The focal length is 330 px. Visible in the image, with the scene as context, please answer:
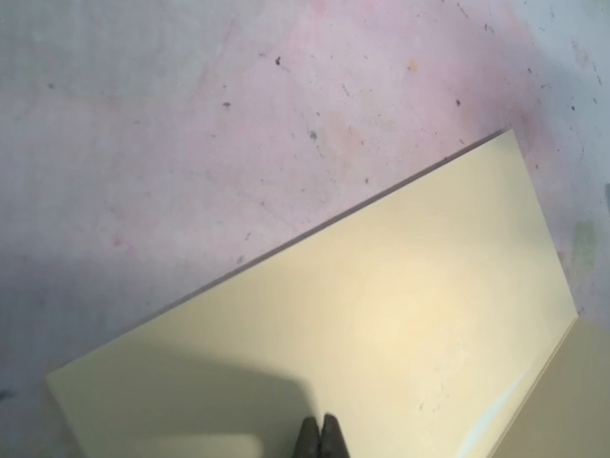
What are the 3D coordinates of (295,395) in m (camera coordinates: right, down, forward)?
(-0.003, 0.046, 0.097)

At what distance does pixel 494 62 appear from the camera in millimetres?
197

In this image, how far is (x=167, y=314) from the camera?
8.6 centimetres

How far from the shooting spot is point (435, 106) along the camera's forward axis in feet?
0.522

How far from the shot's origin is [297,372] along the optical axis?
98 millimetres

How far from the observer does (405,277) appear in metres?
0.127

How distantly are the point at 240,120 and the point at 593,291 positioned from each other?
24.3cm

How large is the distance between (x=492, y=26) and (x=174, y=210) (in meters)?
0.219

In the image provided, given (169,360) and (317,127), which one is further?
(317,127)

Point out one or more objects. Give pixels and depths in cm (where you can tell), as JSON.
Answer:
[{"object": "envelope", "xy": [368, 315], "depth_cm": 11.5}, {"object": "darker tan strip", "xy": [574, 427]}]

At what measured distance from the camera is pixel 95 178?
3.34 inches

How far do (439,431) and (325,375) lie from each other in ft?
0.182

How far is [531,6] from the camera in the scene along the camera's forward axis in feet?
0.786

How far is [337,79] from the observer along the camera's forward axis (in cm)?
13.1

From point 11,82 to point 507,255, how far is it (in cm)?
19.6

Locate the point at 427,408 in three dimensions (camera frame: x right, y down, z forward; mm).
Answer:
(46, 63, 120)

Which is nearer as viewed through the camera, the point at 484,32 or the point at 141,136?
the point at 141,136

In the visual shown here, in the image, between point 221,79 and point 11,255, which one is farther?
point 221,79
